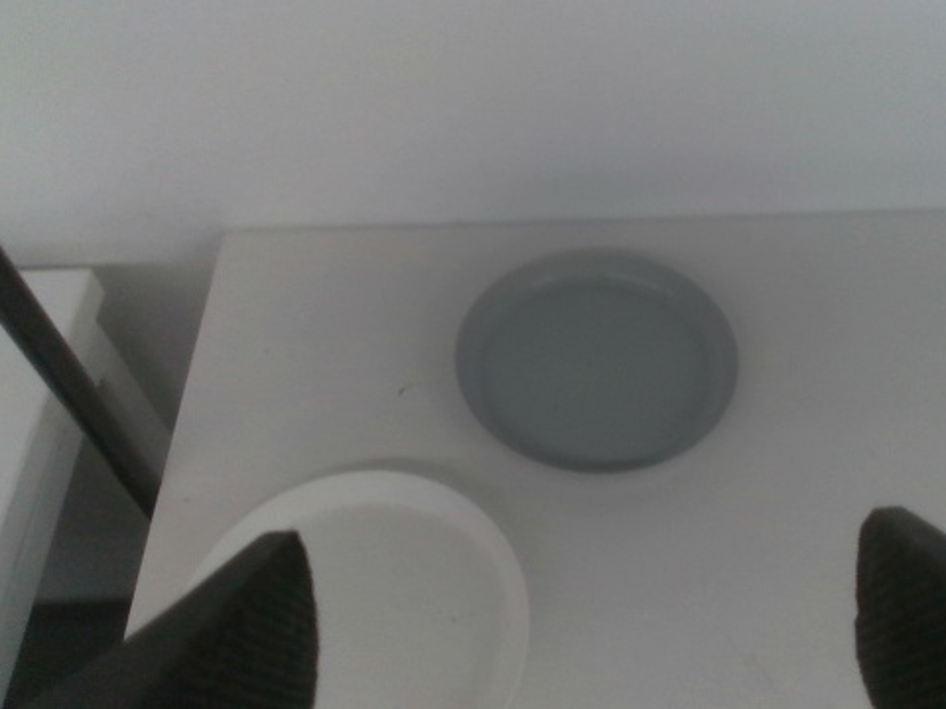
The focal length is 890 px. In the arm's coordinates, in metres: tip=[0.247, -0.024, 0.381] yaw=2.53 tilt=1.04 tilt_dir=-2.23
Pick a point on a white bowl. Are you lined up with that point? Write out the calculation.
White bowl: pixel (379, 589)
Going straight down, the gripper lands: below the picture
Error right in the picture ≈ -0.090 m
Error up in the picture ≈ 0.163 m
Picture right, in the arm's axes = (cos(yaw), sin(yaw)) = (cos(2.53), sin(2.53)) = (-0.819, 0.574)
Picture up, in the arm's axes = (-sin(yaw), cos(yaw)) = (-0.574, -0.819)
Move = error right · picture right + error up · picture up = -0.090 · (-0.819, 0.574) + 0.163 · (-0.574, -0.819) = (-0.020, -0.185) m
Goal = tip + move = (0.247, -0.024) + (-0.020, -0.185) = (0.227, -0.209) m
Length of the move = √((-0.020)² + (-0.185)²) = 0.186 m
Lined up (within 0.02 m)? 0.186 ≥ 0.02, so no
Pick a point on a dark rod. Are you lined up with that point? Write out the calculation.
Dark rod: pixel (34, 314)
Going straight down, the gripper lands: below the picture
Error right in the picture ≈ -0.245 m
Error up in the picture ≈ 0.240 m
Picture right, in the arm's axes = (cos(yaw), sin(yaw)) = (cos(2.53), sin(2.53)) = (-0.819, 0.574)
Picture up, in the arm's axes = (-sin(yaw), cos(yaw)) = (-0.574, -0.819)
Move = error right · picture right + error up · picture up = -0.245 · (-0.819, 0.574) + 0.240 · (-0.574, -0.819) = (0.063, -0.337) m
Goal = tip + move = (0.247, -0.024) + (0.063, -0.337) = (0.310, -0.361) m
Length of the move = √(0.063² + (-0.337)²) = 0.343 m
Lined up (within 0.02 m)? 0.343 ≥ 0.02, so no
